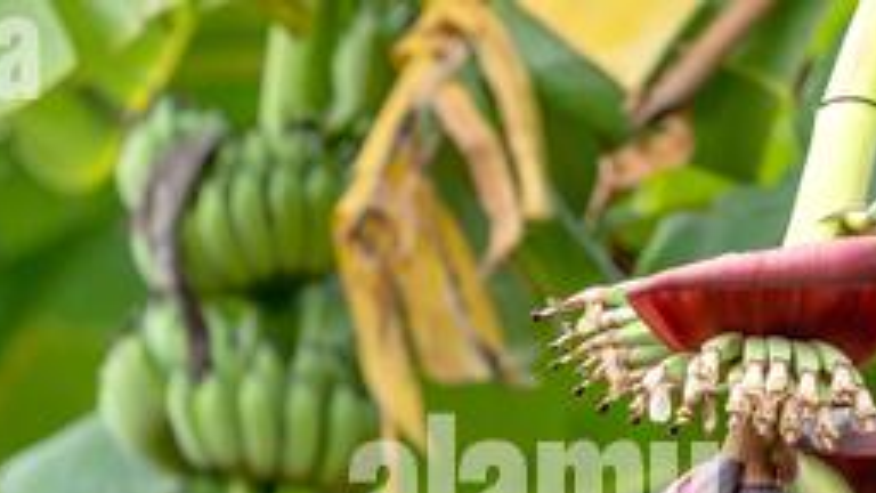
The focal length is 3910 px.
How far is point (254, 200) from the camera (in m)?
3.195
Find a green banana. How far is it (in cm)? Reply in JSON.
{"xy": [135, 402], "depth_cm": 319.5}
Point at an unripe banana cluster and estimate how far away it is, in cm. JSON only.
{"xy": [713, 374], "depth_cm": 199.4}
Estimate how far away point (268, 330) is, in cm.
331.0
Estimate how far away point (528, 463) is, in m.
3.366
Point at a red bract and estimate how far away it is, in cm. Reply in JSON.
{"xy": [781, 296], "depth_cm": 198.1}
